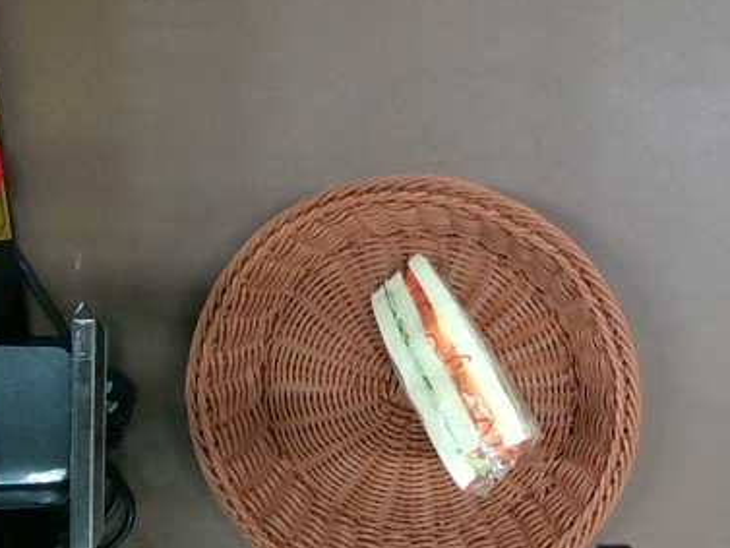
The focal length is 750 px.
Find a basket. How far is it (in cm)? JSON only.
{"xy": [297, 419], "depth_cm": 52.6}
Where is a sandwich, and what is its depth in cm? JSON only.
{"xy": [454, 374], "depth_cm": 45.6}
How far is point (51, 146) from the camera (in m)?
0.519
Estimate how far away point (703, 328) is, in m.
0.520
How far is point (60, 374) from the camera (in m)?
0.462
